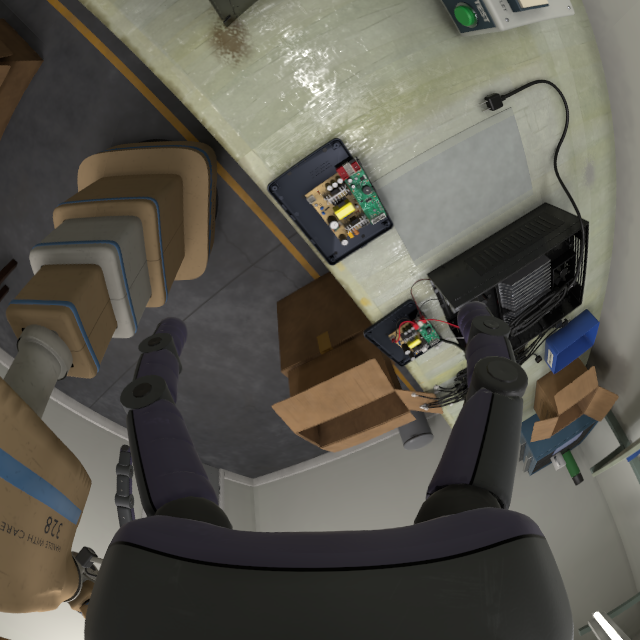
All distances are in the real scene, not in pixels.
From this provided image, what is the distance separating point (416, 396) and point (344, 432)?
0.329 meters

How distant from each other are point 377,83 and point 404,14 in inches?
4.59

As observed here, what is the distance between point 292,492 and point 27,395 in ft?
9.533

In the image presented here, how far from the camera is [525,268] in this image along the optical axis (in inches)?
16.30

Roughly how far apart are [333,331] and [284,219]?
50.1 cm

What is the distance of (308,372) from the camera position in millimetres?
1064

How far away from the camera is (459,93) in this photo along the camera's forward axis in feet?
0.998

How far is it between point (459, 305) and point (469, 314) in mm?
322

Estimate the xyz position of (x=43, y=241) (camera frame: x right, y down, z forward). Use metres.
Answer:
(-0.639, -0.181, 0.456)

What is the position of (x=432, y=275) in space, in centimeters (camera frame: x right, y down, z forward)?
(20.1, -8.0, 50.2)

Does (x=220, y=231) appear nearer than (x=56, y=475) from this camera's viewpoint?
No

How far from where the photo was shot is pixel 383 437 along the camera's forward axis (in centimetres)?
252.3

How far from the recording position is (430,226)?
1.475ft

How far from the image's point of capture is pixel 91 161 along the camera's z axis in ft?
2.229

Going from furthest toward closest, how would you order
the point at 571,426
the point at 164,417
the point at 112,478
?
the point at 112,478 → the point at 571,426 → the point at 164,417

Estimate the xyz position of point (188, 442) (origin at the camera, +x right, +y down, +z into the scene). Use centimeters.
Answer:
(-3.7, 3.4, 7.3)

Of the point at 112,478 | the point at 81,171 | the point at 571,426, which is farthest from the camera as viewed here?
the point at 112,478

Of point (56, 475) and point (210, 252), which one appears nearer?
point (56, 475)

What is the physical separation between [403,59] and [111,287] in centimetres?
67.3

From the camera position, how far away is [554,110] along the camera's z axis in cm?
30.8

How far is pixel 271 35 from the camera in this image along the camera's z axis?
23.7 centimetres

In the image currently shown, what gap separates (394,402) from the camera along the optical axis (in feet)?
3.263

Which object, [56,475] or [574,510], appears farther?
[574,510]
